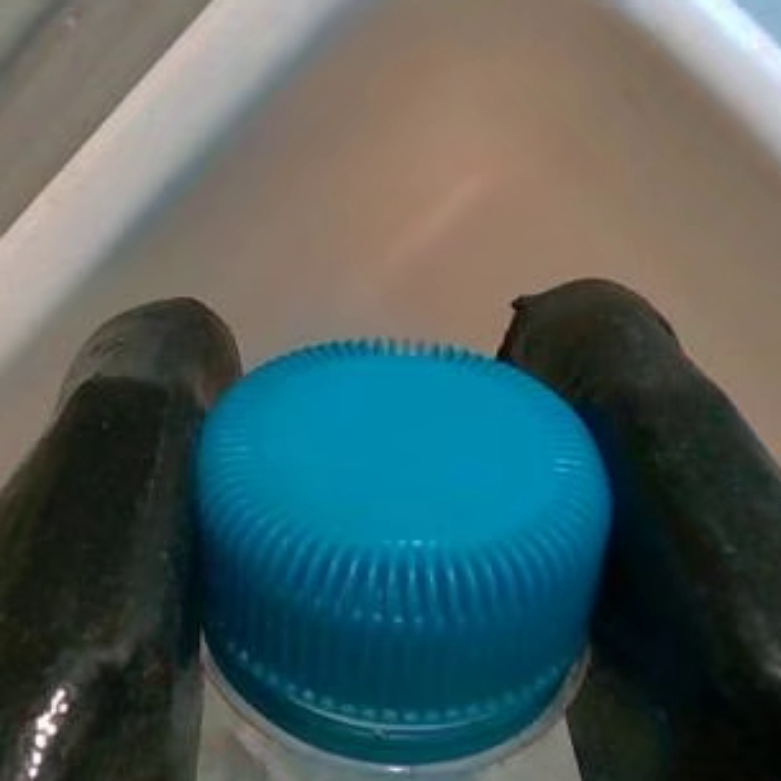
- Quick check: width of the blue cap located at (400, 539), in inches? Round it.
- About 1in
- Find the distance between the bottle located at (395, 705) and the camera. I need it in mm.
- About 66mm
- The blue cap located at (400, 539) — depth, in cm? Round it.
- About 6cm
